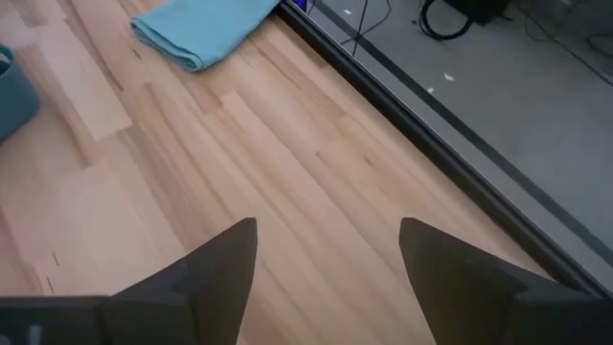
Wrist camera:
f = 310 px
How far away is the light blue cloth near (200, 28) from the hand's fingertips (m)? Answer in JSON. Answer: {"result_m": 0.394}
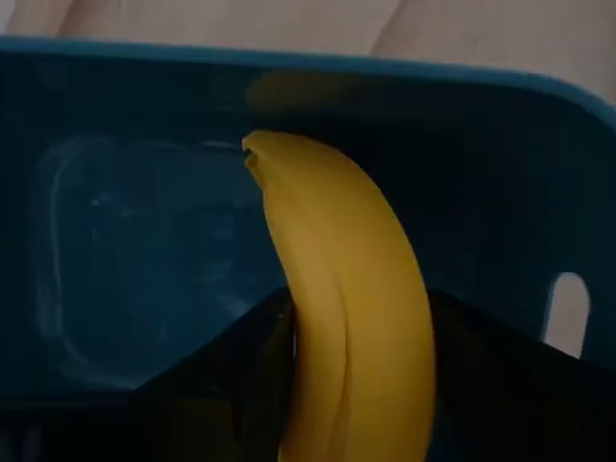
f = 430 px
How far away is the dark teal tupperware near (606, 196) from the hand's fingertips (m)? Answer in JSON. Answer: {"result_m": 0.060}
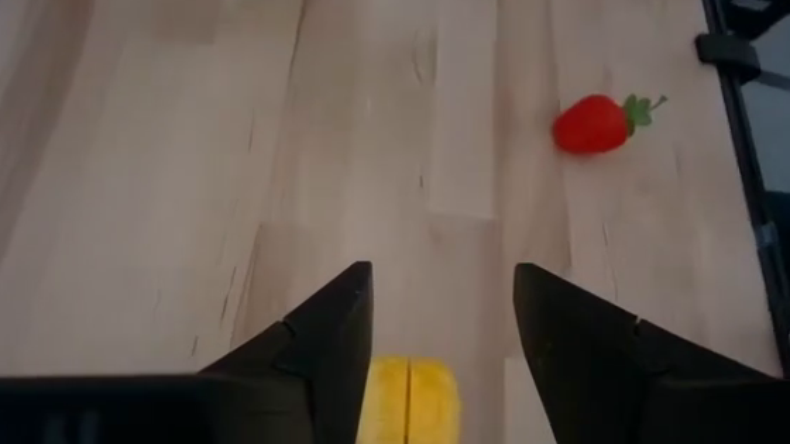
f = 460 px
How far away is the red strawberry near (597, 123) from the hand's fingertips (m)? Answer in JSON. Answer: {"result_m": 0.226}
